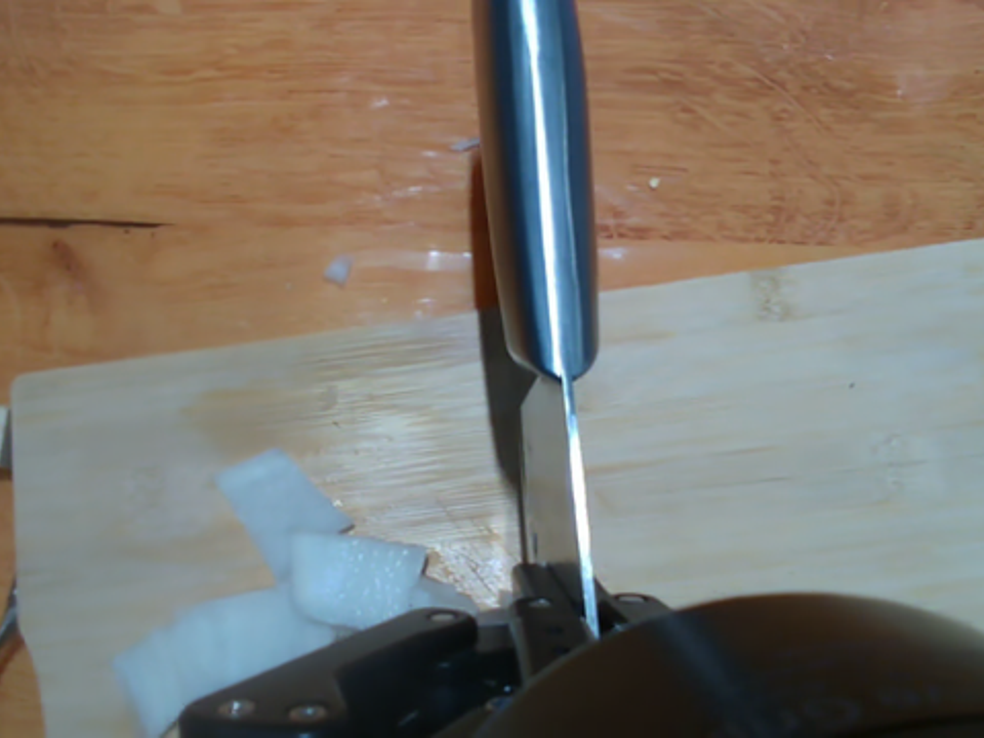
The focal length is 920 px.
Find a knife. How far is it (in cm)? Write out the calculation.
Position in the image: (529, 37)
Edge pixels: (504, 320), (595, 315)
Span in the image = √((595 - 504)² + (320 - 315)²) = 91 px
True span ≈ 1.7 cm
Depth = focal length × true span / span in the image = 920 × 1.7 / 91 = 17.2 cm
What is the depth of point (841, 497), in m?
0.268
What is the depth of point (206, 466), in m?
0.285
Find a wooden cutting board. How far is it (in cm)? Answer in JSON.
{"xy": [812, 392], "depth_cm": 27.4}
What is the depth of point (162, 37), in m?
0.339
